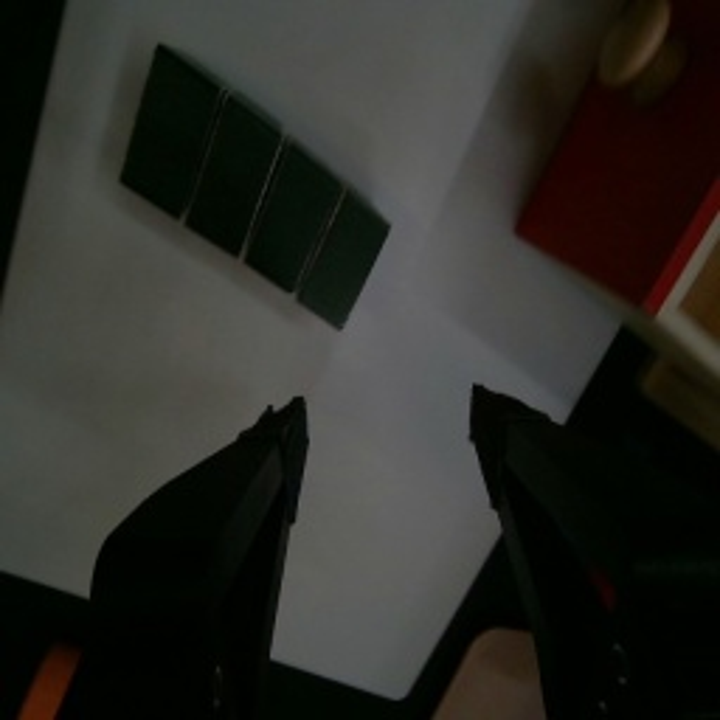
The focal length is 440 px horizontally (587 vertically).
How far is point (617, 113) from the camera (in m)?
0.187
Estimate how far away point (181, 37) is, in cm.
17.8
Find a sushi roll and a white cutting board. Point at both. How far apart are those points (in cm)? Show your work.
Sushi roll: pixel (260, 215), depth ≈ 18.3 cm
White cutting board: pixel (426, 310), depth ≈ 22.9 cm
Gap in the image plane ≈ 8.0 cm
Depth gap = 22.9 − 18.3 = 4.6 cm
Straight-line distance = √(gap in the image plane² + depth gap²) = √(8.0² + 4.6²) = 9.2 cm
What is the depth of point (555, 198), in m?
0.207
